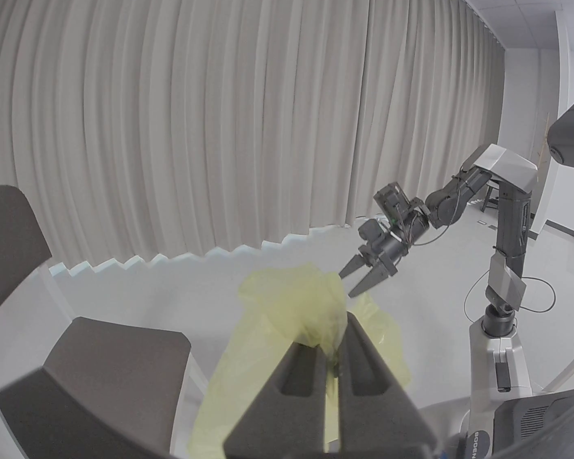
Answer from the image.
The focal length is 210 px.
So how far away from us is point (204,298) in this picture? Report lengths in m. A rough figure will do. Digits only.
1.1

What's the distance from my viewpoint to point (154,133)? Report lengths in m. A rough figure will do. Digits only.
1.1

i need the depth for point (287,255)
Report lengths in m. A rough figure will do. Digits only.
1.5

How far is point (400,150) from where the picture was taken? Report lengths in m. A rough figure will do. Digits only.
1.7

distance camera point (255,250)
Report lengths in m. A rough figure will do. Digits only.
1.5

